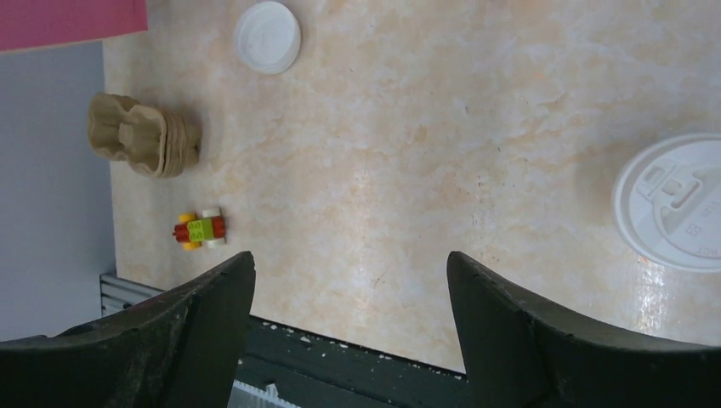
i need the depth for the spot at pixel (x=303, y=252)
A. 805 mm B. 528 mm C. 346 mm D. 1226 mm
B
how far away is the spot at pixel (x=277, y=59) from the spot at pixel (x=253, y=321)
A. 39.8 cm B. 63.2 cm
A
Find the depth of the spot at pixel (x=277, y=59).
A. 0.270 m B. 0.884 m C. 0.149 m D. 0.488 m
D
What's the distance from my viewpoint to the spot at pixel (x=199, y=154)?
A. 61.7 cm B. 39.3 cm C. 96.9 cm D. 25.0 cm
A
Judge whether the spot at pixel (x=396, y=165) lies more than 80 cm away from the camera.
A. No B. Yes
A
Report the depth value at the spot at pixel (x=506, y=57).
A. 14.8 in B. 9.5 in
A
